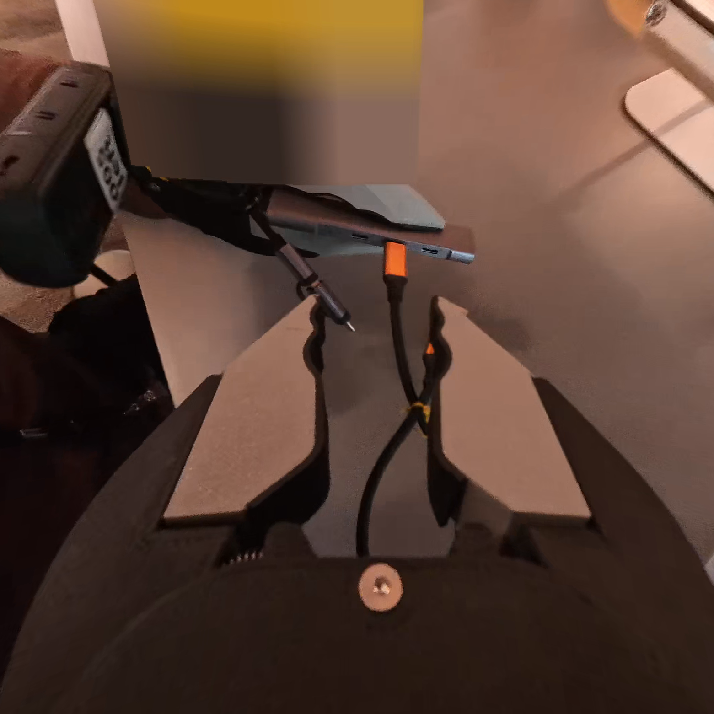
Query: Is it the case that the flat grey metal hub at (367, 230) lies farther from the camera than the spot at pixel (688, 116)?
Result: Nope
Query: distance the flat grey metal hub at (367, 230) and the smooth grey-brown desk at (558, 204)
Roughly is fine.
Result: About 21 centimetres apart.
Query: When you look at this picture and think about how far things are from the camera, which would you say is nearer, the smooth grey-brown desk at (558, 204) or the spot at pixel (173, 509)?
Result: I'd say the spot at pixel (173, 509).
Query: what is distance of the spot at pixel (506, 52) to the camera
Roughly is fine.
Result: It's roughly 34 centimetres from the lens.
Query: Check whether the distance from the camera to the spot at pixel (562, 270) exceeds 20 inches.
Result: Nope
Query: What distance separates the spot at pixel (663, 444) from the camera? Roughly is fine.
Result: The depth is 23 centimetres.
